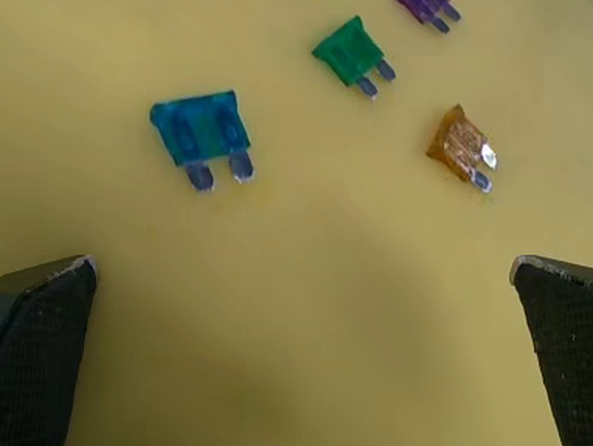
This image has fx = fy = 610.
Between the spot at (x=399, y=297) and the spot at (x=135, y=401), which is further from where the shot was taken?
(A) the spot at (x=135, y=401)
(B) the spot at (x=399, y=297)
B
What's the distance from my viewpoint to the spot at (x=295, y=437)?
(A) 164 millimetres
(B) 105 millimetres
B
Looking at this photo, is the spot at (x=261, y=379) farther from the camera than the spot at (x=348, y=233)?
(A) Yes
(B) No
B
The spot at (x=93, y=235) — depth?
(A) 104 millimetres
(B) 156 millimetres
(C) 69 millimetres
A
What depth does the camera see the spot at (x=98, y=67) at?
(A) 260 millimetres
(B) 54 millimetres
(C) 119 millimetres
C
